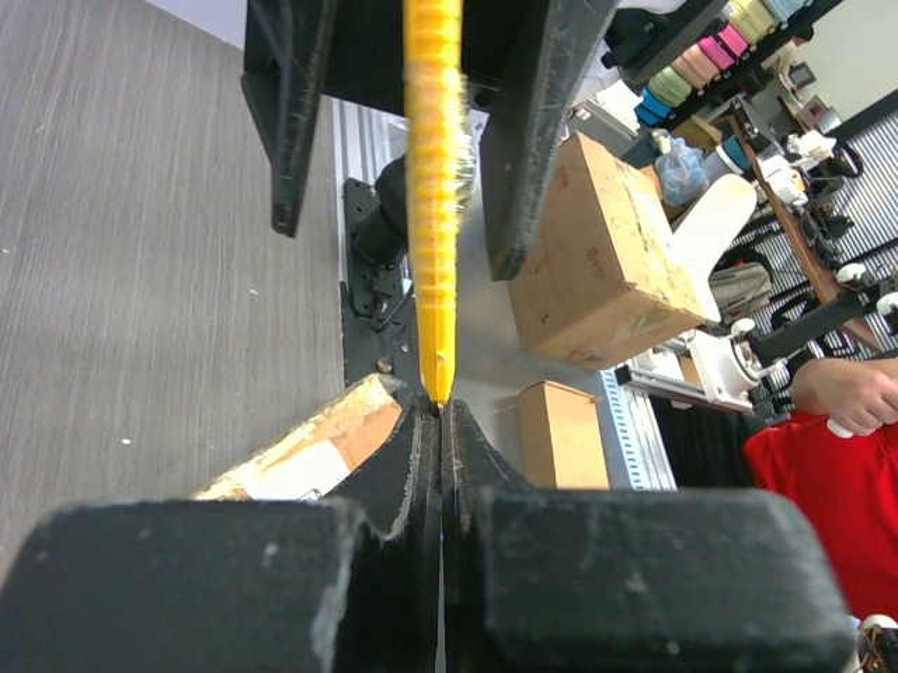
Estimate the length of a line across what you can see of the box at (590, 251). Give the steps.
Physical size ≈ 24.9 cm
Endpoints: (510, 285), (666, 221)
Size in pixels = sqrt((666 - 510)^2 + (285 - 221)^2) = 169 px
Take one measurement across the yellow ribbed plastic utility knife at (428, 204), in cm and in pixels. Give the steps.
Physical size ≈ 1.0 cm
Endpoints: (409, 204), (456, 204)
Size in pixels = 456 - 409 = 47 px
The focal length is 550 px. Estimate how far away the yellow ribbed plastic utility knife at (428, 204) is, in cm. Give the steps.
Depth = focal length * physical size / size in pixels = 550 * 1.0 / 47 = 11.7 cm
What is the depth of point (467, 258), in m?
0.784
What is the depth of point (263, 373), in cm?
51.0
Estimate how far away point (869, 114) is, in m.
3.417
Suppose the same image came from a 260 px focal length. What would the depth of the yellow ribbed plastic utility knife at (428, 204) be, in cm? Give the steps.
Depth = focal length * physical size / size in pixels = 260 * 1.0 / 47 = 5.5 cm
